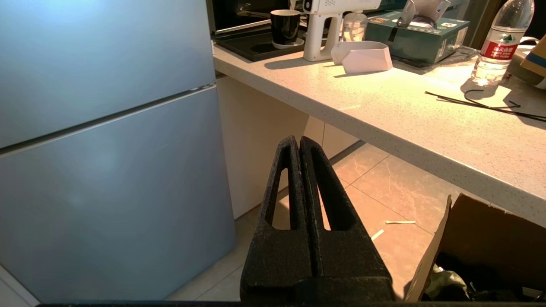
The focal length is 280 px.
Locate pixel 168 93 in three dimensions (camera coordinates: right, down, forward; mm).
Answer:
(-270, -154, 727)

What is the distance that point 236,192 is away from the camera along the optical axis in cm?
124.0

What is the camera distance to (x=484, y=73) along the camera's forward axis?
658 millimetres

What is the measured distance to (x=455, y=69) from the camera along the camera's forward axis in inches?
29.55

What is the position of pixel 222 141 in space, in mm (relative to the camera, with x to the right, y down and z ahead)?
(-167, -38, 920)

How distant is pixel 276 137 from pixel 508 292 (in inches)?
40.48

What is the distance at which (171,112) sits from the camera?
0.756m

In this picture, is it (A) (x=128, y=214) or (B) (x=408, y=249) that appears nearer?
(A) (x=128, y=214)

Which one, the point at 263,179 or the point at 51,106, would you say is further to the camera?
the point at 263,179

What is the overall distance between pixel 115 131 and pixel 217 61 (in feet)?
1.151

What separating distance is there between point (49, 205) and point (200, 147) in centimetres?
39.6

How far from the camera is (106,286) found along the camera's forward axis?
0.869 metres

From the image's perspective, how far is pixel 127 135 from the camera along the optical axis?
703mm

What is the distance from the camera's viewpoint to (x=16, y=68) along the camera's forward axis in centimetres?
51.1

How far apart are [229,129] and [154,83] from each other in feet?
1.261

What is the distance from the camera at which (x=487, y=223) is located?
99.2 centimetres

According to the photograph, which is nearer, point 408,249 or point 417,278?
point 417,278
